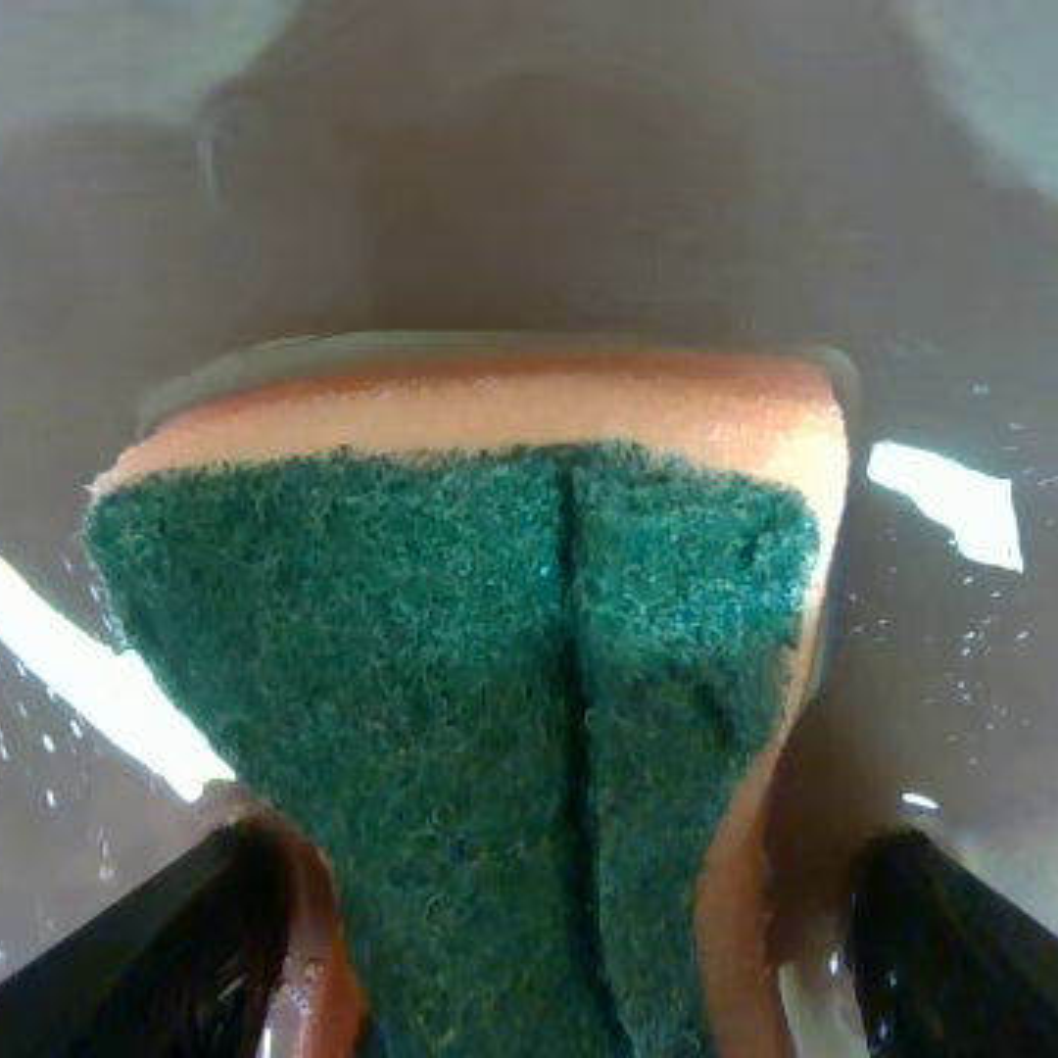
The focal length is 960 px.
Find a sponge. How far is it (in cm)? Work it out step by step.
Pixel: (459, 559)
Endpoints: (171, 697), (800, 697)
Apparent size = 800 - 171 = 629 px
Real size: about 4.7 cm
Depth = focal length * real size / apparent size = 960 * 4.7 / 629 = 7.2 cm
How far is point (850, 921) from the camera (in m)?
0.10
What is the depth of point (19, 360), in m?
0.08
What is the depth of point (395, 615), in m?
0.07
